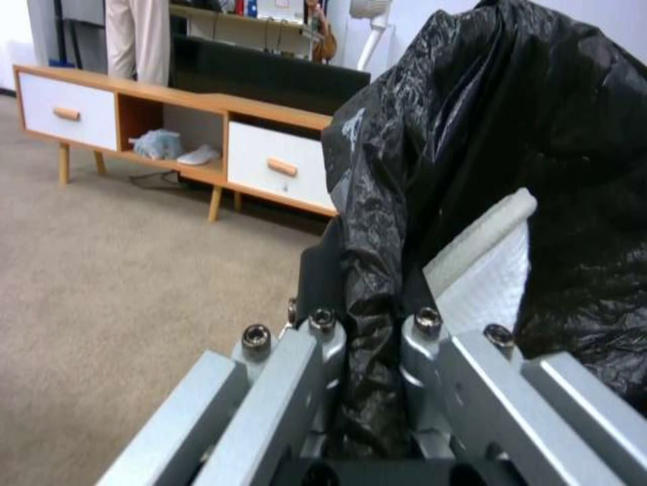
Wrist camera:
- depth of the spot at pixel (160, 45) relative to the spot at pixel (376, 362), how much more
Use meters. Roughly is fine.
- around 1.8 meters
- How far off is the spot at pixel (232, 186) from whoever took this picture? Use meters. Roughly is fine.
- around 1.3 meters
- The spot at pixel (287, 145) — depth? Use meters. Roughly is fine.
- around 1.2 meters
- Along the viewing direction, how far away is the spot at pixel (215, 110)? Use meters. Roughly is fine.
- around 1.3 meters
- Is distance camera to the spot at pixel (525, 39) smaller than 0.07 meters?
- no
